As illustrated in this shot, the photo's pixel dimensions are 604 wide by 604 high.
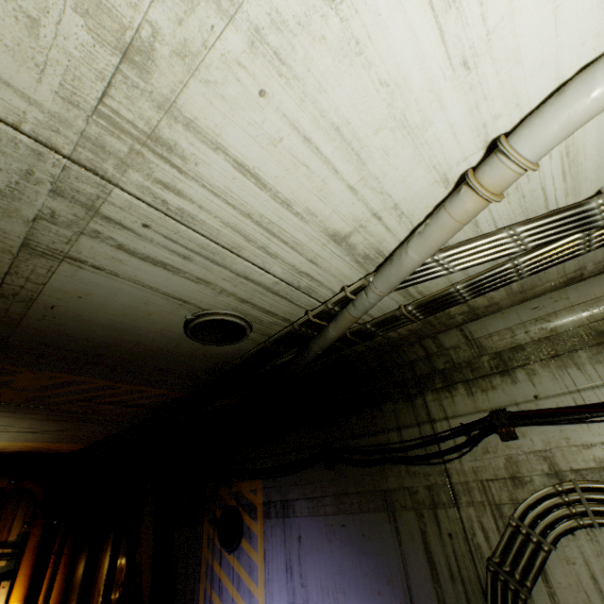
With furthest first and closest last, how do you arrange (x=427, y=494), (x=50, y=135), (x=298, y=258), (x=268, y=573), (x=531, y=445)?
(x=268, y=573) > (x=427, y=494) > (x=531, y=445) > (x=298, y=258) > (x=50, y=135)

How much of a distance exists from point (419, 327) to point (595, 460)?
94.3 inches

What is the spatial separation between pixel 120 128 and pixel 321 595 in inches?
265

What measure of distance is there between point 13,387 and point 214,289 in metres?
4.44

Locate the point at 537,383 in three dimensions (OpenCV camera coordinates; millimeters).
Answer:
(3158, 1095, 4051)

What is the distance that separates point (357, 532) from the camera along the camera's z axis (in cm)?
489

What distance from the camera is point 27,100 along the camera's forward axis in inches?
63.8

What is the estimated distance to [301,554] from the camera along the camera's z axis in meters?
5.38

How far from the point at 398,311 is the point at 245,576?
20.2 ft

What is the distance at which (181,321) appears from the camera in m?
3.69

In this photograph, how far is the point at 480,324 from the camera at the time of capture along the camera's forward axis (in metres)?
4.51

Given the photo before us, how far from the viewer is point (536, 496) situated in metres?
3.62

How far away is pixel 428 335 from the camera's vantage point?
15.6 feet

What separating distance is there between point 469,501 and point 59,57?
583cm

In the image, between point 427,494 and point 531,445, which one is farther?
point 427,494

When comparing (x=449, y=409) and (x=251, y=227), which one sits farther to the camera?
(x=449, y=409)

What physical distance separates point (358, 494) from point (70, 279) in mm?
5179

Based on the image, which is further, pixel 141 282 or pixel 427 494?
pixel 427 494

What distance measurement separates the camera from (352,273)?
320 cm

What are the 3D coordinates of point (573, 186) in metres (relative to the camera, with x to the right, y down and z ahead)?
(2.23, -0.95, 2.48)

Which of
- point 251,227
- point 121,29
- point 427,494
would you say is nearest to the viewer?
point 121,29

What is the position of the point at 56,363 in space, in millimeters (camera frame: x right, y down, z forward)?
(-3542, 891, 4352)

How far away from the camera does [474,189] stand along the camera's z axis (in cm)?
214
